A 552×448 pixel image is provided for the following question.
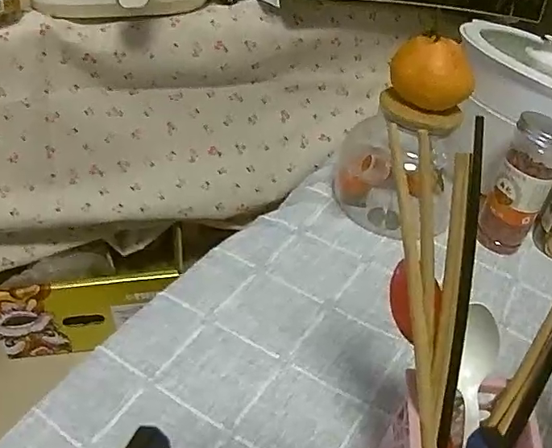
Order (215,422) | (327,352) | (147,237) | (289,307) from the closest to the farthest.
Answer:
(215,422)
(327,352)
(289,307)
(147,237)

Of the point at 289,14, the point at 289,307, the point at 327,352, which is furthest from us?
the point at 289,14

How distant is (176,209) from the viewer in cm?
62.6

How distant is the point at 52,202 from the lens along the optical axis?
1.854ft

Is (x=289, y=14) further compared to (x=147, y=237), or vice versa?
(x=147, y=237)

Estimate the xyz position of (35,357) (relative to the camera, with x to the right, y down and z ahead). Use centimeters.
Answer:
(-34.4, 17.4, 62.6)

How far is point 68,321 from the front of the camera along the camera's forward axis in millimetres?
598

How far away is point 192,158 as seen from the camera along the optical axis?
638 mm

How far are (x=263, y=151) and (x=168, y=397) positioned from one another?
1.362 ft

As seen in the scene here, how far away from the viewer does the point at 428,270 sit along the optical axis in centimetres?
20.9

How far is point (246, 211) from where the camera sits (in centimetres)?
66.8

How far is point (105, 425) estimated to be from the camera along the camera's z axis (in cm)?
30.5

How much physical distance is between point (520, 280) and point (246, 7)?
453mm

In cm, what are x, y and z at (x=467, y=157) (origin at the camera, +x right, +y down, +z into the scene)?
(8.3, -3.1, 20.5)

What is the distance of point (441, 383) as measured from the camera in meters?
0.229

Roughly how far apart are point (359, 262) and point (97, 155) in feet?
1.124

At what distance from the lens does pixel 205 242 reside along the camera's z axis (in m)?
0.699

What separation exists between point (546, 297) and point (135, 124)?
50.7 cm

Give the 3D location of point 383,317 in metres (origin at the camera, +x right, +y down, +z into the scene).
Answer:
(0.090, 0.077, 0.406)

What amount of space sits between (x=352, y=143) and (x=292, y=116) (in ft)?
0.685

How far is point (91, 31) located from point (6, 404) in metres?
0.482

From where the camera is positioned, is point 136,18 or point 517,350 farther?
point 136,18

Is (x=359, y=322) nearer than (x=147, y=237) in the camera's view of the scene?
Yes
